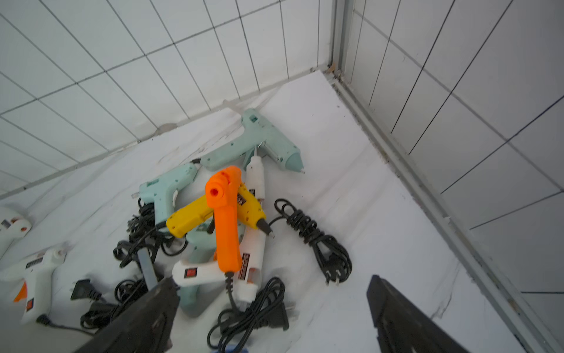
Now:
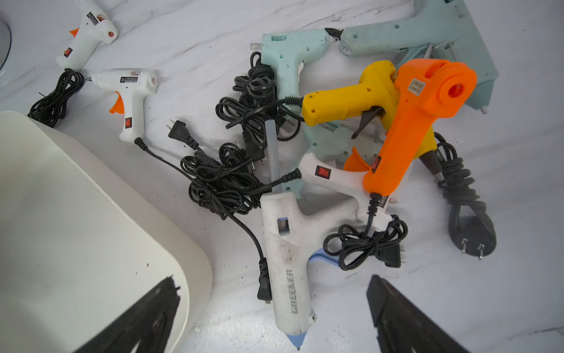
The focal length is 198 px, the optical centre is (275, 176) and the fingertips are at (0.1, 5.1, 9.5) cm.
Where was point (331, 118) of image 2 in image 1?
[191, 226]
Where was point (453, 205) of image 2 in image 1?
[312, 246]
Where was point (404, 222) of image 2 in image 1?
[281, 280]
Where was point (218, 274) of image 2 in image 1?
out of view
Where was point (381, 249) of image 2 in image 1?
[265, 317]
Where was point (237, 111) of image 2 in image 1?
[127, 250]
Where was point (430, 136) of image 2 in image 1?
[255, 210]
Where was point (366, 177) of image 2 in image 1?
[219, 262]
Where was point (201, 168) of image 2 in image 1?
[96, 318]
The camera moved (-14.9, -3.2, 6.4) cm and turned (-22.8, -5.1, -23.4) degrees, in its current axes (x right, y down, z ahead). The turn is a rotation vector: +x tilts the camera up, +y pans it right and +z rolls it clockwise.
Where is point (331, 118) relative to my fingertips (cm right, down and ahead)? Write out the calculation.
Same point in image 1: (191, 226)
Lens distortion: small
Without the rotation = (191, 226) rotated by (22.8, 5.1, 23.4) degrees = (213, 115)
Shift in x = 213 - 331 = -118 px
Pixels from centre = 213 - 275 = -62 px
Depth = (focal length * move right - pixels from centre * move ahead) / shift = (198 * (-14.9) - (-62) * 6.4) / (-118) = (-2950.2 - (-396.8)) / (-118) = -2553.4 / (-118) = 21.6 cm
Right of the camera ~ 6.2 cm
Down from the camera ~ -6.0 cm
From the fingertips = (right, down, depth) - fingertips = (6.2, -6.0, 21.6) - (0.1, 5.1, 9.5) = (6.1, -11.1, 12.1) cm
Between the fingers? no
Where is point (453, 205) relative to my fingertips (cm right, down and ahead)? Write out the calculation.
Same point in image 1: (312, 246)
Lens distortion: small
Without the rotation = (312, 246) rotated by (22.8, 5.1, 23.4) degrees = (313, 179)
Shift in x = 313 - 453 = -140 px
Pixels from centre = 313 - 275 = 38 px
Depth = (focal length * move right - pixels from centre * move ahead) / shift = (198 * (-14.9) - 38 * 6.4) / (-140) = (-2950.2 - 243.2) / (-140) = -3193.4 / (-140) = 22.8 cm
Right of the camera ~ 20.6 cm
Down from the camera ~ 3.1 cm
From the fingertips = (right, down, depth) - fingertips = (20.6, 3.1, 22.8) - (0.1, 5.1, 9.5) = (20.5, -2.0, 13.3) cm
Between the fingers? no
